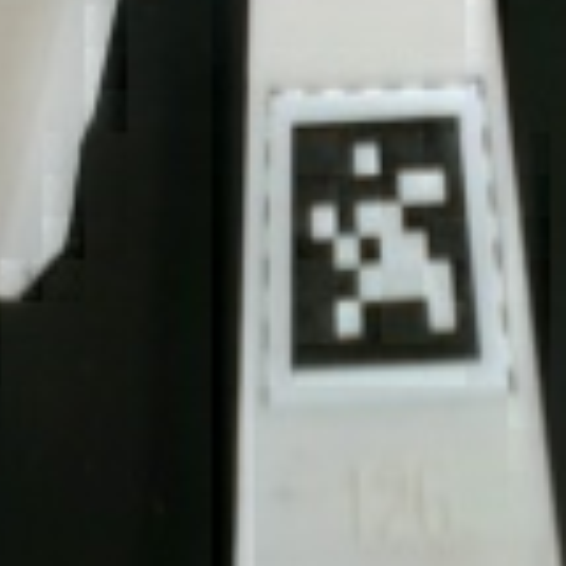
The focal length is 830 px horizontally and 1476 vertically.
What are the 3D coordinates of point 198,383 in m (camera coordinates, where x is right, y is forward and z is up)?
(-0.012, 0.124, -0.008)

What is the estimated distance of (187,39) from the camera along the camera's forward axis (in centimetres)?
15.0

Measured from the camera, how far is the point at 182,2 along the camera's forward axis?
0.503ft

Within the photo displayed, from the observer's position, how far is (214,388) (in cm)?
12.3

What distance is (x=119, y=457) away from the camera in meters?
0.12

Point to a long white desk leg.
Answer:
(394, 335)

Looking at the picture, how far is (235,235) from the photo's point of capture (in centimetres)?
13.3

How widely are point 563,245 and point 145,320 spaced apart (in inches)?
2.54

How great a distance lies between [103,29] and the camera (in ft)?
0.49

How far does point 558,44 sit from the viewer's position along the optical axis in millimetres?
142

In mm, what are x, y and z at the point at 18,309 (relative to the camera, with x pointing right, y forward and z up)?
(-40, 131, -2)

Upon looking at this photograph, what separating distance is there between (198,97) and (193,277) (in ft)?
0.07

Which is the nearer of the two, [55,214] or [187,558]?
[187,558]

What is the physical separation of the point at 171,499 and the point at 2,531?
2.3 centimetres

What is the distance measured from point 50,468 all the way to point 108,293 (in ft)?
0.06

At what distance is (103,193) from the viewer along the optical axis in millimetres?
139
